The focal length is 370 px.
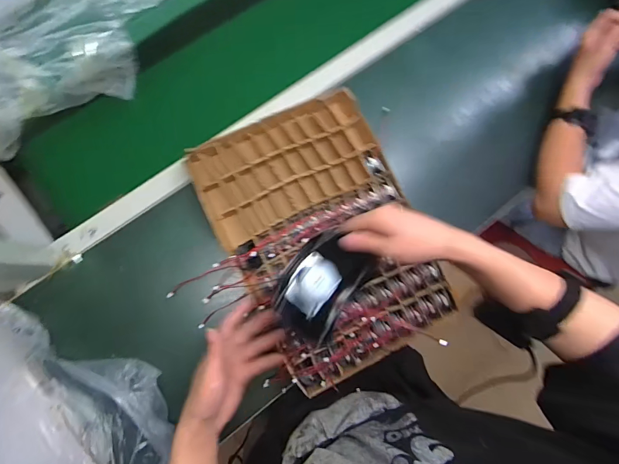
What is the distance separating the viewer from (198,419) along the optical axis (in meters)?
0.40

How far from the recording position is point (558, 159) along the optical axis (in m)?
0.68

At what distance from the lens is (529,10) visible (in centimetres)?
90.1

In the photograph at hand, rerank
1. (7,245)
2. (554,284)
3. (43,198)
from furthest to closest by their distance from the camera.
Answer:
1. (43,198)
2. (7,245)
3. (554,284)

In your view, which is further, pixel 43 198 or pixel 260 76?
pixel 260 76

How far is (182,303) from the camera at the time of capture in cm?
62.7

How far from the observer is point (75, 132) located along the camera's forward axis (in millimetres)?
697

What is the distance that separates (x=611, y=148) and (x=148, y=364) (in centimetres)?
113.8

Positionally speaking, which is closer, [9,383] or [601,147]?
[9,383]

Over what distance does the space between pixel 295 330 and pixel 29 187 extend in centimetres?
61.7

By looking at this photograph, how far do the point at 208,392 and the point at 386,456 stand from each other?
0.646 ft

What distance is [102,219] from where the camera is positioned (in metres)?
0.65

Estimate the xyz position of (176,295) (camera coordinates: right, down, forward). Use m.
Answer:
(-0.223, 0.108, 0.623)

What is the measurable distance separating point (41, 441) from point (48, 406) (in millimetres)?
54

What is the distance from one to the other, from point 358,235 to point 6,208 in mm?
672

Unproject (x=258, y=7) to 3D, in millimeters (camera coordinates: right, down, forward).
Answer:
(-106, -467, 769)

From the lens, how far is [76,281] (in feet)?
1.99

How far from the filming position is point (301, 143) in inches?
25.41

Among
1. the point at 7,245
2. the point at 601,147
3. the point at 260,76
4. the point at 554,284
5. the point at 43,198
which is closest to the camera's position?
the point at 554,284

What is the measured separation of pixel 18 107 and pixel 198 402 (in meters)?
0.61

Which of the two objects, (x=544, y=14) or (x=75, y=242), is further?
(x=544, y=14)

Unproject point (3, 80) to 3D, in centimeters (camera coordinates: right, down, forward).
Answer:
(-52.1, -25.7, 62.9)

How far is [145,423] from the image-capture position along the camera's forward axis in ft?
1.86
